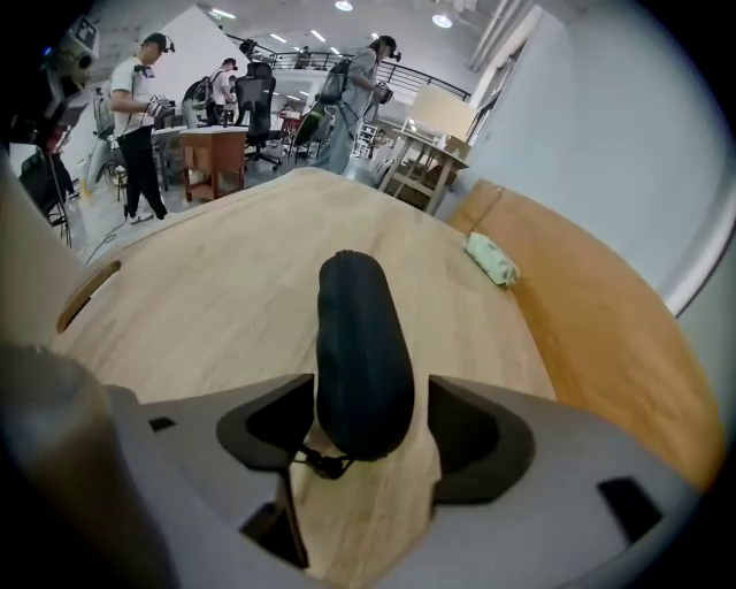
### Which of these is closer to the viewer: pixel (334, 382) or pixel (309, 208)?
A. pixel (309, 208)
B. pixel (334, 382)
B

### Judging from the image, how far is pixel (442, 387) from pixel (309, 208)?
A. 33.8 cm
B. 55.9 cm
A

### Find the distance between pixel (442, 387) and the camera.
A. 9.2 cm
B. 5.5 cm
A

